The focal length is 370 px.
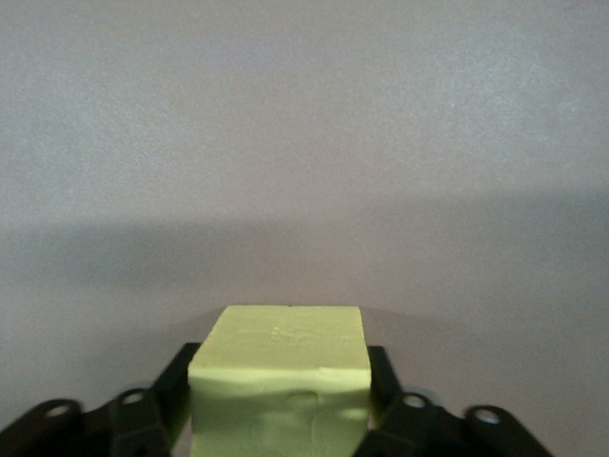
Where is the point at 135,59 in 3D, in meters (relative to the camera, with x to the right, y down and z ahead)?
(-0.076, -0.076, 0.161)

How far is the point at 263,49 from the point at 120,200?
94 millimetres

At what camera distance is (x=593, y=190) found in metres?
0.159

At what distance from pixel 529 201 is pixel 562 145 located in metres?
0.027

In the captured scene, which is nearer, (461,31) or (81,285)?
(461,31)

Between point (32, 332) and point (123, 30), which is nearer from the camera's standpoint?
point (123, 30)

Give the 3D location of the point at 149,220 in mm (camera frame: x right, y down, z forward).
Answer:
(-74, -6, 172)

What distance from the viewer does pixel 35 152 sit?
17.0cm

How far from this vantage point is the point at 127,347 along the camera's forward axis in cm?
18.2

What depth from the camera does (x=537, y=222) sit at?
0.531 feet

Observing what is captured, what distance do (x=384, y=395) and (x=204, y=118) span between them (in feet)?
0.436

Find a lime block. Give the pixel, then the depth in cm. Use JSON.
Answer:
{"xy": [278, 372], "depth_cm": 11.7}

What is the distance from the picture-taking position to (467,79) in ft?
0.507

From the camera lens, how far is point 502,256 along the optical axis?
165mm

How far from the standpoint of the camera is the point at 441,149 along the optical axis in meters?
0.160

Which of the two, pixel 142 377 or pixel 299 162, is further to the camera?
pixel 142 377

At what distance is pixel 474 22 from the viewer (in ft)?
0.496
